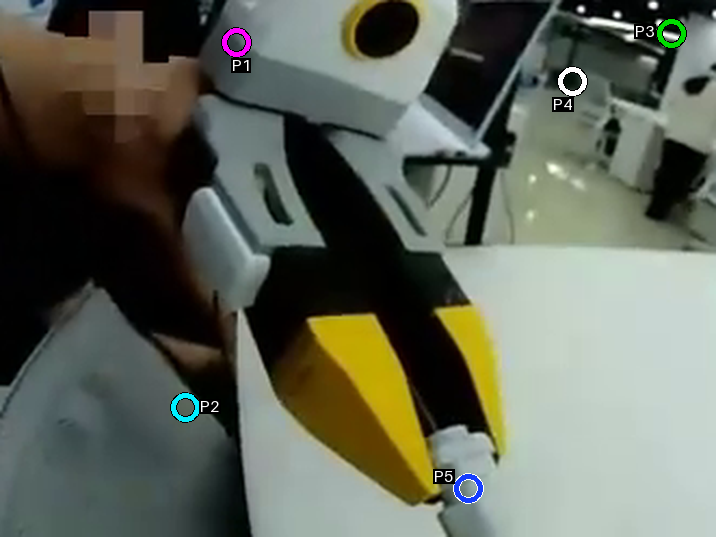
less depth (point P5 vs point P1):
point P5
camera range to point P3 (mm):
4371
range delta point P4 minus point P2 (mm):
4694
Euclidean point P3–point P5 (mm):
6558
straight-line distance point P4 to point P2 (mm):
5988
